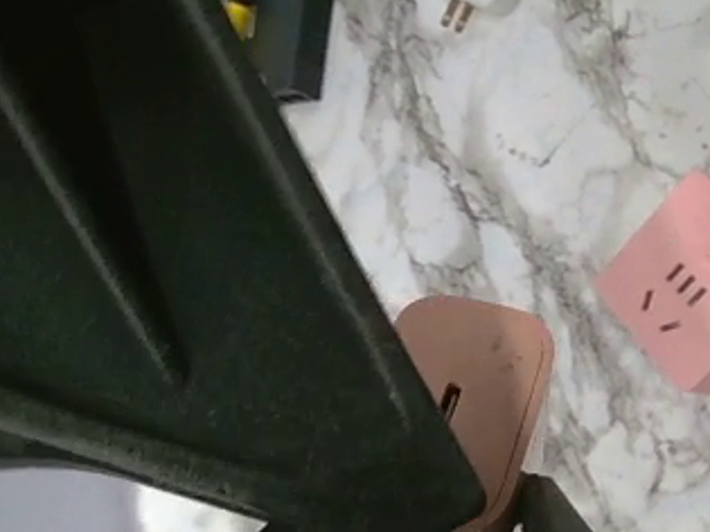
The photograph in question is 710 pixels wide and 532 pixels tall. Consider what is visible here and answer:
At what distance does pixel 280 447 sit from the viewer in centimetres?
9.9

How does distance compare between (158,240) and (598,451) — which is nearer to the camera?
(158,240)

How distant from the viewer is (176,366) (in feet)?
0.33

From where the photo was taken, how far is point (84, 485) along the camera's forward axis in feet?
2.40

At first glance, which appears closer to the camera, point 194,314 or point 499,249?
point 194,314

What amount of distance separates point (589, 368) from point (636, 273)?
121mm

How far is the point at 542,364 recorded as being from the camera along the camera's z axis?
0.455 feet

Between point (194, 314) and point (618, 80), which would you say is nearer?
point (194, 314)

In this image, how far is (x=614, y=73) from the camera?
1.463 feet

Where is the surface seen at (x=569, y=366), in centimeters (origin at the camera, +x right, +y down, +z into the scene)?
(10.8, 5.0, 43.6)

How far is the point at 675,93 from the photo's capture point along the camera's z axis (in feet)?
1.37

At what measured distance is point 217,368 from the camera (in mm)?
101

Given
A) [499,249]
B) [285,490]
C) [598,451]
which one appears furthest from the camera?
[499,249]

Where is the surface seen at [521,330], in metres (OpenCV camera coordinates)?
(0.027, 0.011, 0.144)

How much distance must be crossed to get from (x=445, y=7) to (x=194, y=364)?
1.567 ft

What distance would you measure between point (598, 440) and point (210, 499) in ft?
1.14

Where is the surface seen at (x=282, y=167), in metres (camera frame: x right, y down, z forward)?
(-0.008, -0.011, 0.102)

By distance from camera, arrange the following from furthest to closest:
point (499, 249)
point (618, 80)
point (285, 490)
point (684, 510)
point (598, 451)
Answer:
point (499, 249) > point (618, 80) > point (598, 451) > point (684, 510) > point (285, 490)

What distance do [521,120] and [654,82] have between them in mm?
81

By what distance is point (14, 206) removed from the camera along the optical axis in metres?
0.10

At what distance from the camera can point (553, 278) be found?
0.45 m

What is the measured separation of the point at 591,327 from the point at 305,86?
280mm

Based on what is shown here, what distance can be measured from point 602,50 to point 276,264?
39.1 centimetres
